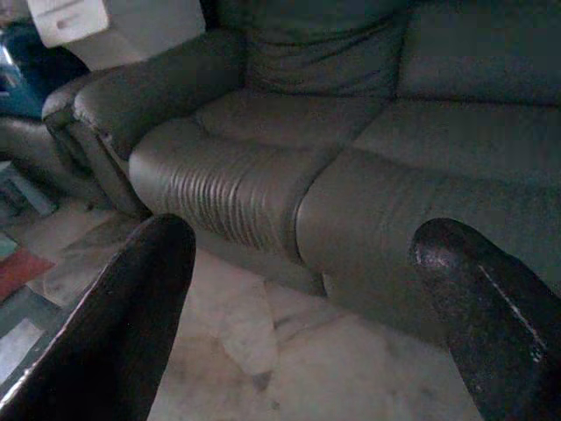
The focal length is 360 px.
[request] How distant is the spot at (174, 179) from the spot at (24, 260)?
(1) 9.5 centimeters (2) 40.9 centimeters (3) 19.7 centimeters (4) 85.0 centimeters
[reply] (2) 40.9 centimeters
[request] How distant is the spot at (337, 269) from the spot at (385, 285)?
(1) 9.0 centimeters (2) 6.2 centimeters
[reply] (1) 9.0 centimeters
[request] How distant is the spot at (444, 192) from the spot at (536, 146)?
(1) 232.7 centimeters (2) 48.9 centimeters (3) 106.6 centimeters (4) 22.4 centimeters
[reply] (4) 22.4 centimeters
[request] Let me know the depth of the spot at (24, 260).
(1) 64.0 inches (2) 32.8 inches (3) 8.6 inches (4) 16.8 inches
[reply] (2) 32.8 inches
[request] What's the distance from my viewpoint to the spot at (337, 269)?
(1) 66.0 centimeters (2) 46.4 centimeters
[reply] (1) 66.0 centimeters
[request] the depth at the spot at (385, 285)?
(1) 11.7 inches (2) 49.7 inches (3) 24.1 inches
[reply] (3) 24.1 inches
